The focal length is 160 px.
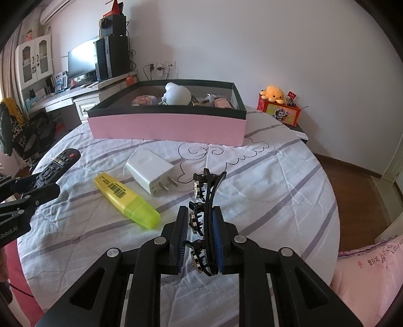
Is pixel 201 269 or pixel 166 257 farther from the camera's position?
pixel 201 269

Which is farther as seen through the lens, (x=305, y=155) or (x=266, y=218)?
(x=305, y=155)

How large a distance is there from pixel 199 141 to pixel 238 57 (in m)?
1.156

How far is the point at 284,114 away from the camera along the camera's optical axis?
1005mm

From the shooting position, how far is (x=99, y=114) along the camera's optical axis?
21.9 centimetres

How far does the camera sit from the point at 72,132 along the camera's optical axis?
0.276 m

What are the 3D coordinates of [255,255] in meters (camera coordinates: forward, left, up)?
(0.063, -0.027, -0.039)

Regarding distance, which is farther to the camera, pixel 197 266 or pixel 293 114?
pixel 293 114

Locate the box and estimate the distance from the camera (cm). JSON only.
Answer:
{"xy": [166, 127], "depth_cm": 22.5}

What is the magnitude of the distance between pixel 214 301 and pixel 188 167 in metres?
0.152

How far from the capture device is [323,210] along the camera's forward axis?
0.461ft

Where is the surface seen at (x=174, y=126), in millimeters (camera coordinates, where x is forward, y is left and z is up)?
(223, 35, 68)

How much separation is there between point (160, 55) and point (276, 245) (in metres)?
1.434

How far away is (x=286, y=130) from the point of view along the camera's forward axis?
0.922 feet

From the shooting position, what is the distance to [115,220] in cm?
13.4

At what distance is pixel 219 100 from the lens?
25.8cm

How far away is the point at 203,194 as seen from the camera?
129mm

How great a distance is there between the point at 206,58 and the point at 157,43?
0.446 m
